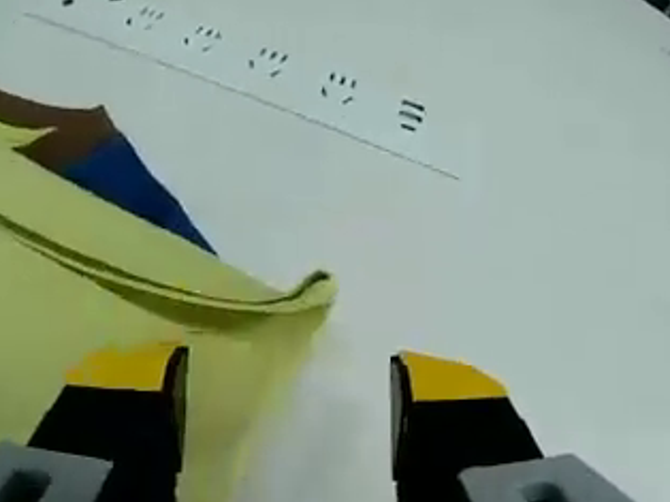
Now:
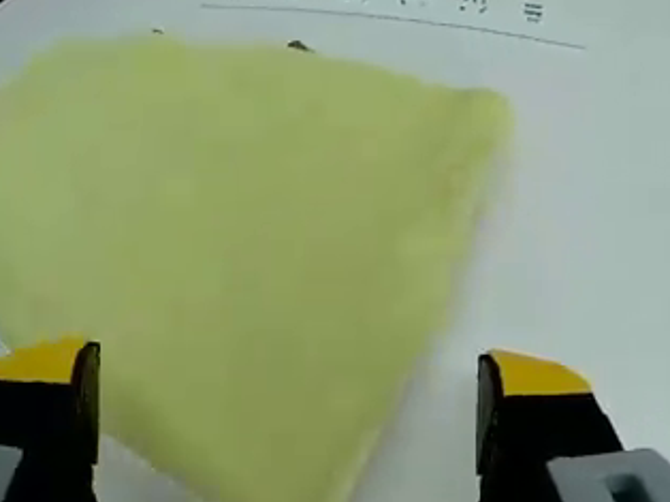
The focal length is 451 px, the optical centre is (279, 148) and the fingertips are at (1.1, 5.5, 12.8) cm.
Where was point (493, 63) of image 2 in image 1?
[338, 184]
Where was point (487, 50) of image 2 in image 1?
[336, 163]
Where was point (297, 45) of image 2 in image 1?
[99, 114]
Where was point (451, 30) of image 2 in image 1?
[298, 124]
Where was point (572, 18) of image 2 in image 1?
[456, 132]
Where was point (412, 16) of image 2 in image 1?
[256, 91]
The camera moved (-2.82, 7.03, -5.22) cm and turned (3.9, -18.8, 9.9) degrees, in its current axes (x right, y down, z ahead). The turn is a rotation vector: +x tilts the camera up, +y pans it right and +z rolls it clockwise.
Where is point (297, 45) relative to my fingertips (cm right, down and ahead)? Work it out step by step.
Same point in image 1: (99, 114)
Lens distortion: small
Corrected for the turn = (99, 114) rotated by (-3.9, 18.8, -9.9) degrees = (255, 163)
Shift in y = 163 - 45 = 118 px
Pixels from centre = 163 - 148 = 15 px
Depth = (focal length * move down - pixels from centre * move ahead) / shift = (451 * 7.03 - 15 * (-5.22)) / 118 = (3170.53 - (-78.3)) / 118 = 3248.83 / 118 = 27.5 cm
Right of the camera = (x - centre x) * depth / focal length = (297 - 279) * 27.5 / 451 = 1.1 cm
Down from the camera = (y - centre y) * depth / focal length = (45 - 148) * 27.5 / 451 = -6.3 cm
Offset = (right, down, depth) - fingertips = (1.1, -6.3, 27.5) - (1.1, 5.5, 12.8) = (0.0, -11.8, 14.7) cm
Would the fingertips close on that exact spot? no
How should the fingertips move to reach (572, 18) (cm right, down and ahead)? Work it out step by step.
Same point in image 1: (456, 132)
Lens distortion: too large to triangulate
Estimated depth ~ 24.8 cm
Right of the camera ~ 19.8 cm
Down from the camera ~ -8.8 cm
Offset = (right, down, depth) - fingertips = (19.8, -8.8, 24.8) - (1.1, 5.5, 12.8) = (18.7, -14.3, 12.0) cm
Would the fingertips close on that exact spot? no
